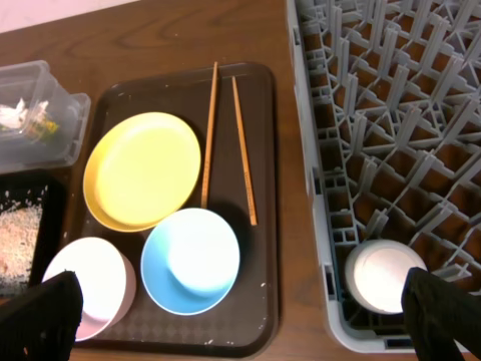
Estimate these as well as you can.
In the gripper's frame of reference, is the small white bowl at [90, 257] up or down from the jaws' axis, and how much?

down 20.1 centimetres

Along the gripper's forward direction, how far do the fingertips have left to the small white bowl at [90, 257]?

approx. 27.3 centimetres

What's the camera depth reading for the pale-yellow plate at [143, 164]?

approx. 48.7 centimetres

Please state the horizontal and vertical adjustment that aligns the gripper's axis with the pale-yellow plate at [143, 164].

left 14.0 centimetres; down 11.2 centimetres

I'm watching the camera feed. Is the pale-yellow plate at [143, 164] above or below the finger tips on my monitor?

above

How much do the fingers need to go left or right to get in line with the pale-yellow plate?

left 14.0 centimetres

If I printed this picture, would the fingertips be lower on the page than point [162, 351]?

no

